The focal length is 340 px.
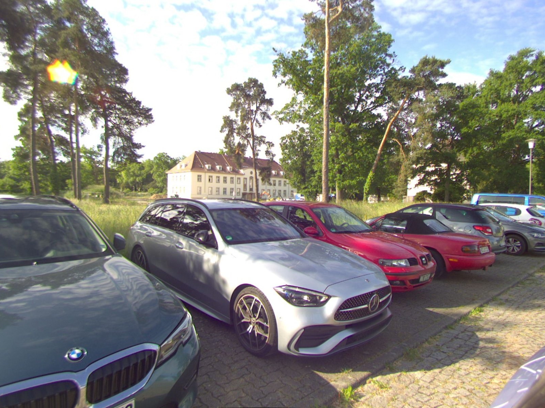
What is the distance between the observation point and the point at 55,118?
46.2 metres

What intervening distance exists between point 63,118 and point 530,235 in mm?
52099

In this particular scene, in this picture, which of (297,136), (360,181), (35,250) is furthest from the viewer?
(297,136)

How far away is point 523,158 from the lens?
60.2 metres

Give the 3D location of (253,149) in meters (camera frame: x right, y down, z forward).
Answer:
(-3.35, -9.03, 57.77)

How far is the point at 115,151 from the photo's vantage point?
45287 millimetres

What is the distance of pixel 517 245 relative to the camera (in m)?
10.3

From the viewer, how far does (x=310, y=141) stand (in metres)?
73.3

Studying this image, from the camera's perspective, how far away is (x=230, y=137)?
58321 millimetres

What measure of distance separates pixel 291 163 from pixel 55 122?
44449 millimetres

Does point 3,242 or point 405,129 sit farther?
point 405,129

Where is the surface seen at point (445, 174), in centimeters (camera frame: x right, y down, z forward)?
(2658, -433, 5304)

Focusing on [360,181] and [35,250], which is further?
[360,181]

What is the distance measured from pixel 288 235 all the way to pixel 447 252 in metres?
3.69

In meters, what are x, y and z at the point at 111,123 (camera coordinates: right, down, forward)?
(-21.05, -10.14, 43.35)

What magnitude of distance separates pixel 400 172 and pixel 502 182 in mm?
23090

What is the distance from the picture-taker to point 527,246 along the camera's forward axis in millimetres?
10156

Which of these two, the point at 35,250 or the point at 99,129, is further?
the point at 99,129

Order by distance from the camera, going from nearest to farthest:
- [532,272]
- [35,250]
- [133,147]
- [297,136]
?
[35,250] < [532,272] < [133,147] < [297,136]

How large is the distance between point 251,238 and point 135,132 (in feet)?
155

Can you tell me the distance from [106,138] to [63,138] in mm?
7048

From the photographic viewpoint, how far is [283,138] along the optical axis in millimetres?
76967

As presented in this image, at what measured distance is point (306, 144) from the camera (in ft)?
251
